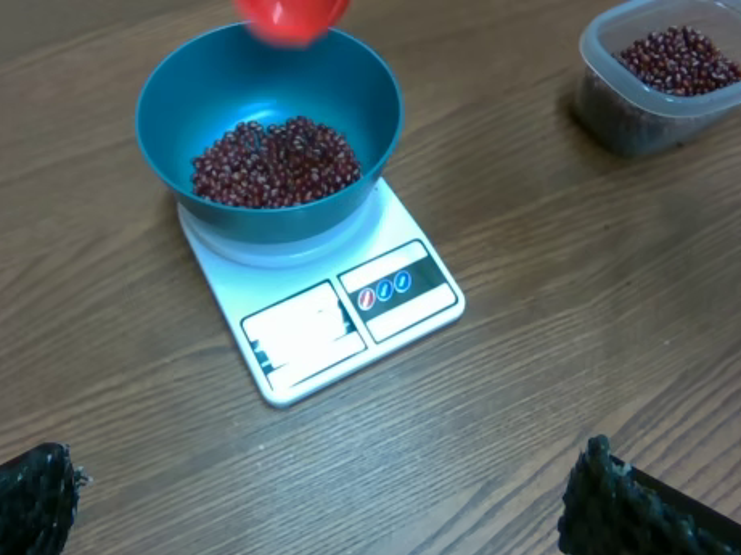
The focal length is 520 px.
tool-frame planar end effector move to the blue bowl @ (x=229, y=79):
Left: 75 millimetres and up: 43 millimetres.
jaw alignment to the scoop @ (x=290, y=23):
Left: 21 millimetres and up: 78 millimetres.
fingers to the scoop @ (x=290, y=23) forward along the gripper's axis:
239 millimetres.
